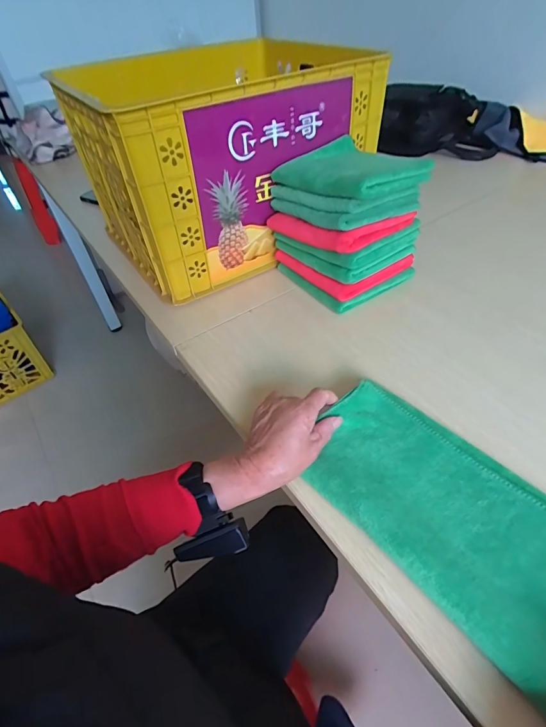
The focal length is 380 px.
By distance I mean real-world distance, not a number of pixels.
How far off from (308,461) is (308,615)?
0.856ft

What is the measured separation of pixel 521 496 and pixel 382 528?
14.6 centimetres

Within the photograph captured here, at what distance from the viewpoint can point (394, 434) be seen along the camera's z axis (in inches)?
16.59

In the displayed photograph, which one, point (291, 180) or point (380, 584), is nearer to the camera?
point (380, 584)

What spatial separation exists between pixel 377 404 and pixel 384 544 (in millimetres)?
157

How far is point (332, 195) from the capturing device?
1.720 ft

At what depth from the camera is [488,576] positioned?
31.7 centimetres

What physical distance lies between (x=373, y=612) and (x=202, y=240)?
3.108 ft

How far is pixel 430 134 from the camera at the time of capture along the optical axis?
121.9 cm

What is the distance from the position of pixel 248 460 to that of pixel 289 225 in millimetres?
389

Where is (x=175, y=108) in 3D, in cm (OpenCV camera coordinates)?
(-12.5, -32.8, 48.5)

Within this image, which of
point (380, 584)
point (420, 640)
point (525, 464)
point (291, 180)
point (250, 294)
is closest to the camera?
point (420, 640)

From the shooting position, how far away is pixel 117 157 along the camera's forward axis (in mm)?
523

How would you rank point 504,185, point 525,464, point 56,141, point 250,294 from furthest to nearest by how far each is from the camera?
point 56,141 > point 504,185 > point 250,294 > point 525,464

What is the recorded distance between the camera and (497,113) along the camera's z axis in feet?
3.954

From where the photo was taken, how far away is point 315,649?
3.042ft

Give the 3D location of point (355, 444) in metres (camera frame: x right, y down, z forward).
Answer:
(0.091, 0.089, 0.415)

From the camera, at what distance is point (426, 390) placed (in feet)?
1.656

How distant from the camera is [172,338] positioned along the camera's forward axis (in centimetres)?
59.6

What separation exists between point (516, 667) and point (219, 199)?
0.605 meters

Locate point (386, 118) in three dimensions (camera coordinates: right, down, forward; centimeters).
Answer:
(35.4, -76.7, 118.3)

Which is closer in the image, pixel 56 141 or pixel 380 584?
pixel 380 584

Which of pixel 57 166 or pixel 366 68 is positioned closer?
pixel 366 68
